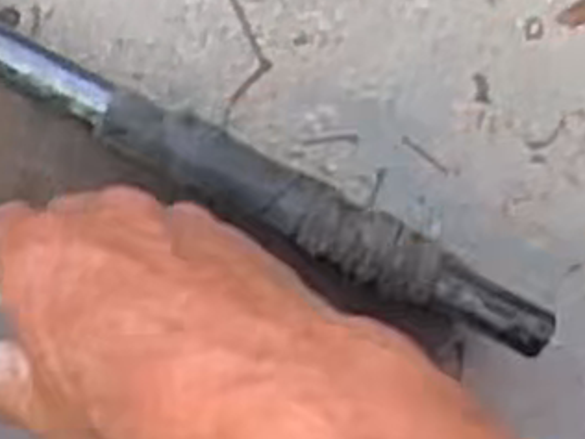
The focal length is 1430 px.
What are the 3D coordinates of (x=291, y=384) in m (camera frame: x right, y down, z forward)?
(0.000, 0.040, 0.356)

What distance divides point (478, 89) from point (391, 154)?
0.051 metres

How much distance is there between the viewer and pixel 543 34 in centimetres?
66.3

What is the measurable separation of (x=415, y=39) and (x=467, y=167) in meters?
0.064

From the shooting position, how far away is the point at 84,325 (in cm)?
37.9

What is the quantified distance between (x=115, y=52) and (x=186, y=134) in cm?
9.1

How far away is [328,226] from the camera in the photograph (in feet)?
1.869

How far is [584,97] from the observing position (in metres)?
0.669

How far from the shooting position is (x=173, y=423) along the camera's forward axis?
14.28 inches

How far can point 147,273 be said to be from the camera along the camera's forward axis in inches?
15.12

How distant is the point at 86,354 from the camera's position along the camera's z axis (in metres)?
0.378

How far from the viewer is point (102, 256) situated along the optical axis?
0.389 metres

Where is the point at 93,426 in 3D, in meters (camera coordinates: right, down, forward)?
(-0.052, 0.054, 0.376)

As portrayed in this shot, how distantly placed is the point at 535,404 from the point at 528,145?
0.119 m

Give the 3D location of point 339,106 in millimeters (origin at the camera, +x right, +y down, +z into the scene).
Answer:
(21, -51, 649)

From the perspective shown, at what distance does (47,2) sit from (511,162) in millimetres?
224

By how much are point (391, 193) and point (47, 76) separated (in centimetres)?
17.6

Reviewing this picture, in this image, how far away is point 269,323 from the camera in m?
0.368
